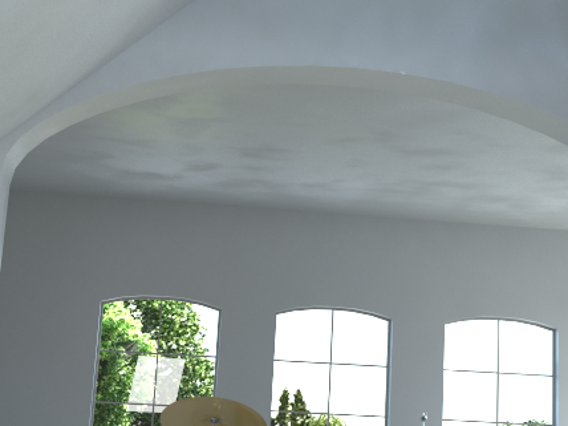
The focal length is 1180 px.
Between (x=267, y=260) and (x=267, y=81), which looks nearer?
(x=267, y=81)

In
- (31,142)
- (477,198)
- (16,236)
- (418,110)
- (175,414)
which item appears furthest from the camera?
(16,236)

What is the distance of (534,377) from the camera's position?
9.74 meters

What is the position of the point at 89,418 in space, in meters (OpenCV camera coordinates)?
(-1.50, 1.58, 9.23)

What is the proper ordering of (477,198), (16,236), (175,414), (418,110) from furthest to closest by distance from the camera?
(16,236), (477,198), (175,414), (418,110)

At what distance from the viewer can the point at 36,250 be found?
9.40m

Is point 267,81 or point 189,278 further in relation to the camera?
point 189,278

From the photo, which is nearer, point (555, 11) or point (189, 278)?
point (555, 11)

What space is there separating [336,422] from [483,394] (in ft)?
4.05

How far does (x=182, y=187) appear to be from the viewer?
29.3 ft

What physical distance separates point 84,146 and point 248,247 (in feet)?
7.39

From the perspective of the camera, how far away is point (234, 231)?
9.58 m

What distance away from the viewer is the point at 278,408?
31.1 ft

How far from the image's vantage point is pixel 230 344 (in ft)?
31.0

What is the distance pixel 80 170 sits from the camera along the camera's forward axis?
27.8 ft

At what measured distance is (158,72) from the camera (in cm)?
443

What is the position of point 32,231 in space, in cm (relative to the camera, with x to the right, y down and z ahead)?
(-199, 14, 942)

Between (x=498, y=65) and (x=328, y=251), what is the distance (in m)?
5.16

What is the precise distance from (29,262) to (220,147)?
8.47 feet

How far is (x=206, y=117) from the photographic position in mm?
6752

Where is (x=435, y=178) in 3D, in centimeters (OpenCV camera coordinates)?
(105, -24, 808)

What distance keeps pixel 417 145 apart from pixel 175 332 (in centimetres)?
320

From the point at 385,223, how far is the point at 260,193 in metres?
1.29
